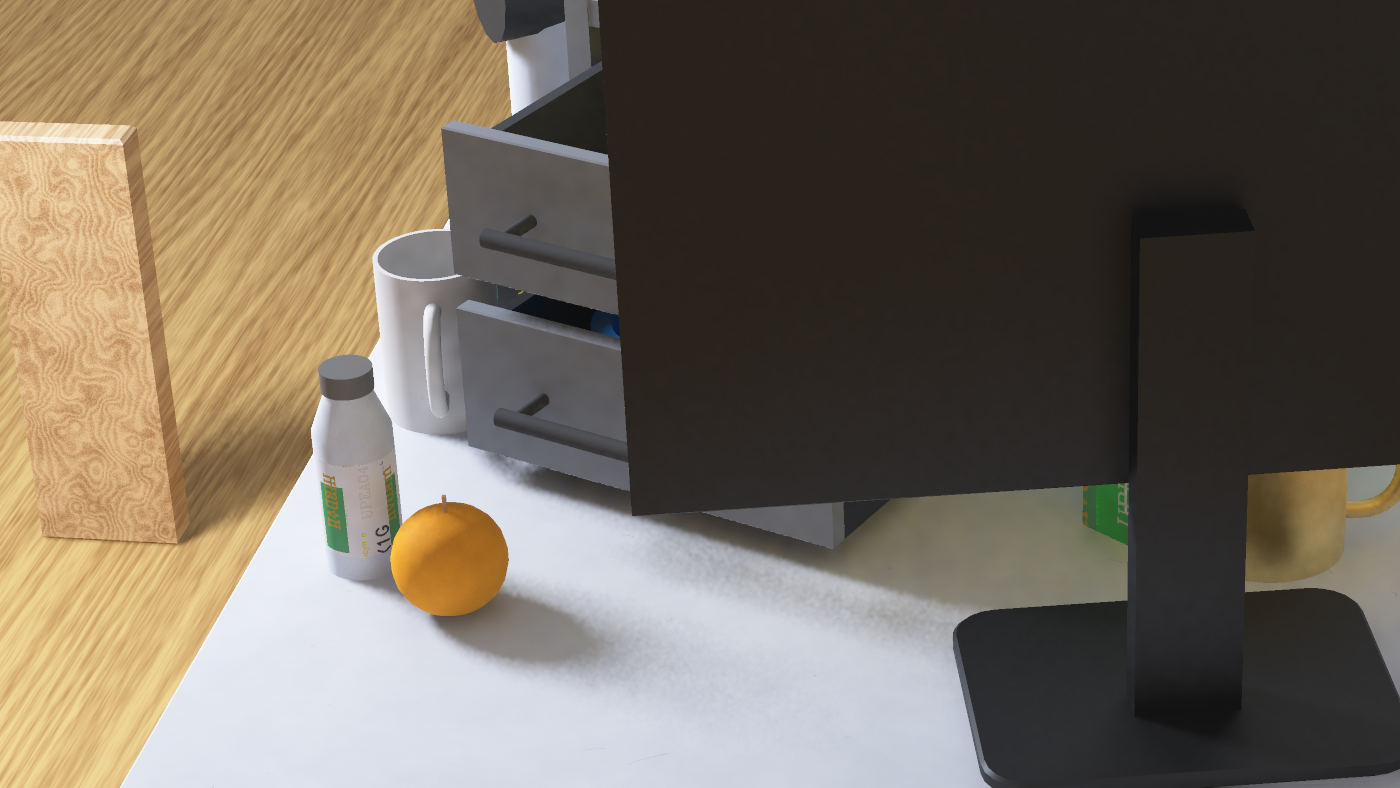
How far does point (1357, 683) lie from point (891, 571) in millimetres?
276

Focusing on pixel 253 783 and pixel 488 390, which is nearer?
pixel 253 783

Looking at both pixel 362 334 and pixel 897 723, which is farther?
pixel 362 334

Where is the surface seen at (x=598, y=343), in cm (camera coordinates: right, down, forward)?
(-5.7, -2.8, 195.9)

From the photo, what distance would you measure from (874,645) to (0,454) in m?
2.025

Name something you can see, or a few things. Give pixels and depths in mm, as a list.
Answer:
- mug (423,329): 2048 mm

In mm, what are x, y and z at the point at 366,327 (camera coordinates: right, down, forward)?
(-377, -75, 3939)

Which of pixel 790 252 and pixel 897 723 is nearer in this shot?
pixel 790 252

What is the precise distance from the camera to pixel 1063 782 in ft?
5.680

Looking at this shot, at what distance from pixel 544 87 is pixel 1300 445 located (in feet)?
2.326

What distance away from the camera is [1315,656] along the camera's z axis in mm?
1821

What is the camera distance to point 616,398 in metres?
1.969

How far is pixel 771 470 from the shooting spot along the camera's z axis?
1.731 metres

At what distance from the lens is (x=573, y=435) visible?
1.952 m

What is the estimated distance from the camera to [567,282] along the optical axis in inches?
76.91

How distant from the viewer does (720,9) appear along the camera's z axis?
1.616m

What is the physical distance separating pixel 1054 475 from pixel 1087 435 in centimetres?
2.7

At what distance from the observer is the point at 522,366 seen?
1999 mm
